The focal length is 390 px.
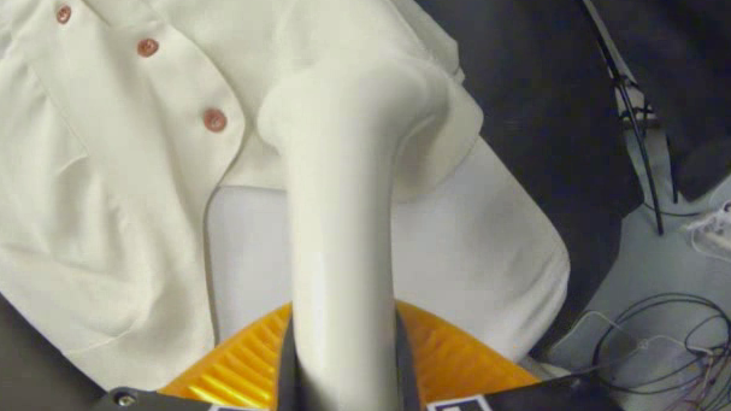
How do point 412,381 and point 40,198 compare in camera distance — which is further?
point 40,198

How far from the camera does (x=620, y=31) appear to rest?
1.918 feet

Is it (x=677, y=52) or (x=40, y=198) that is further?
(x=677, y=52)

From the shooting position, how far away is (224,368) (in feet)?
0.334

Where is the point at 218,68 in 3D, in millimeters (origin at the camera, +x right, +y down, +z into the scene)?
(-90, -94, 214)

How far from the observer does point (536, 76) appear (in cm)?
61.4

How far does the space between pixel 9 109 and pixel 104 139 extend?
97 millimetres

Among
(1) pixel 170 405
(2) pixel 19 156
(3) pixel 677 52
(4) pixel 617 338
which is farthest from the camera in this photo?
(4) pixel 617 338

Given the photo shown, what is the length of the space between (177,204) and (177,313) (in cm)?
8.9

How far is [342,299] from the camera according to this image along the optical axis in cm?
11.6

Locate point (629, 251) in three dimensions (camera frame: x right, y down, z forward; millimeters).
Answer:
(872, 215, 1101)

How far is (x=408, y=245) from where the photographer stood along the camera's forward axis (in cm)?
23.7

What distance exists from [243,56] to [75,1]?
0.140 metres

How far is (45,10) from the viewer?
0.580 feet

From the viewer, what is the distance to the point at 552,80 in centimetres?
63.2

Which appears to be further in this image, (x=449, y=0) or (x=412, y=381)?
(x=449, y=0)

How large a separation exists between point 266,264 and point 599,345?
4.055 feet

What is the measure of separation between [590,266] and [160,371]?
105.1 centimetres

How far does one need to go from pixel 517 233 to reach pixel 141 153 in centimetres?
24.3

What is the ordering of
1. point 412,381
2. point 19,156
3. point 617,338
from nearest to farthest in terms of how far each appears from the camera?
point 412,381 < point 19,156 < point 617,338

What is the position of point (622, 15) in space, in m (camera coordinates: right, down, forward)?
(0.500, -0.384, 0.548)

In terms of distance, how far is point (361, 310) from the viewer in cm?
11.7

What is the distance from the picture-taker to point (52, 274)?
21.6 cm
